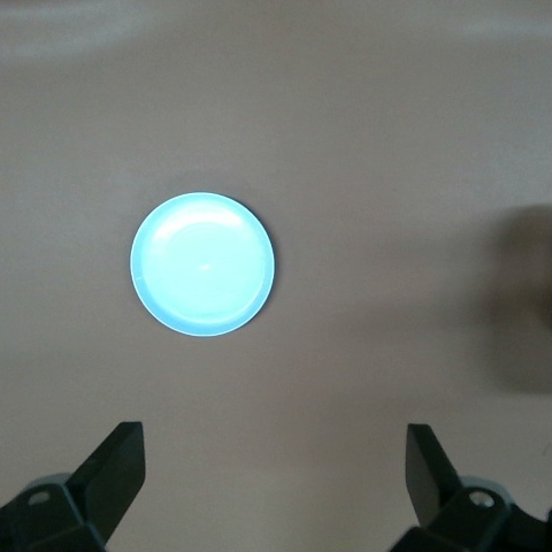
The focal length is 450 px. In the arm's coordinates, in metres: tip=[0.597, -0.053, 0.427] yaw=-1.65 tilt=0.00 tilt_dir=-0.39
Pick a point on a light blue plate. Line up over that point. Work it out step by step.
Light blue plate: at (202, 252)
Going straight down, the gripper lands at: (295, 299)
Error right in the image ≈ -0.119 m
Error up in the image ≈ 0.065 m
Image right, in the arm's axes = (cos(yaw), sin(yaw)) = (cos(-1.65), sin(-1.65)) = (-0.079, -0.997)
Image up, in the arm's axes = (-sin(yaw), cos(yaw)) = (0.997, -0.079)
Move = error right * image right + error up * image up = -0.119 * (-0.079, -0.997) + 0.065 * (0.997, -0.079) = (0.074, 0.114) m
New position = tip + move = (0.597, -0.053) + (0.074, 0.114) = (0.671, 0.061) m
Distance to move = sqrt(0.074^2 + 0.114^2) = 0.136 m
Already lined up (within 0.02 m)? 0.136 >= 0.02, so no
